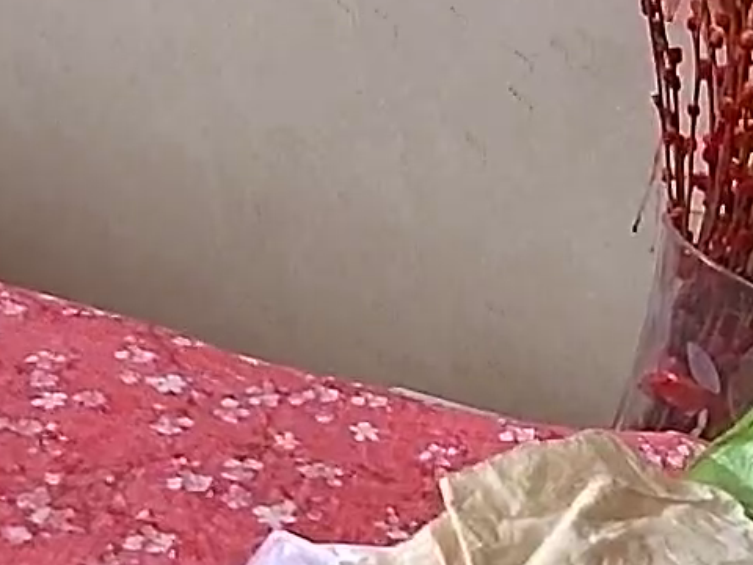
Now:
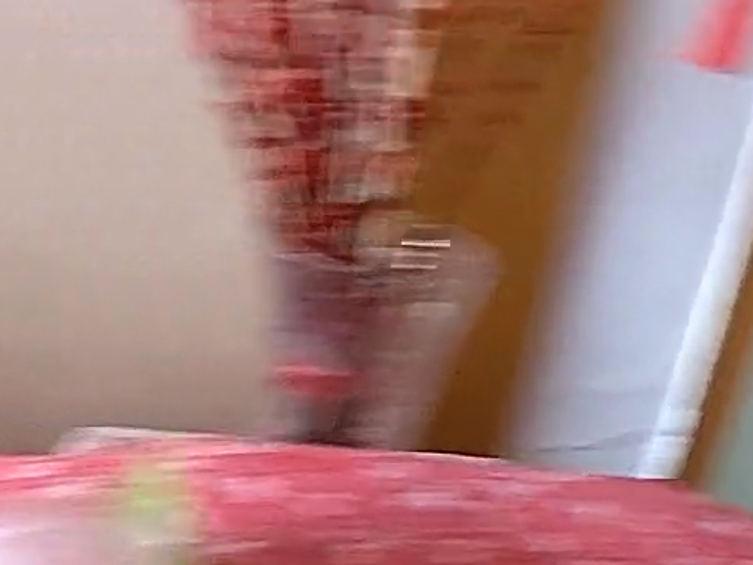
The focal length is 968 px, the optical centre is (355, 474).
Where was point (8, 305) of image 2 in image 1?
[325, 252]
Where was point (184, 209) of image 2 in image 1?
[525, 193]
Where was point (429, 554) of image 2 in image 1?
out of view
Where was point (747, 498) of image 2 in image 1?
out of view
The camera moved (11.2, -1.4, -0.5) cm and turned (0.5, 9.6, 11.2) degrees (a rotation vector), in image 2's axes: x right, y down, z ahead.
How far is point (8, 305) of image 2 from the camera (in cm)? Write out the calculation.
Same point in image 1: (325, 252)
Lens distortion: too large to triangulate
Estimated depth: about 83.6 cm
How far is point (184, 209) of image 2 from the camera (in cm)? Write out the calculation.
Same point in image 1: (525, 193)
Lens distortion: too large to triangulate
Estimated depth: about 81.8 cm
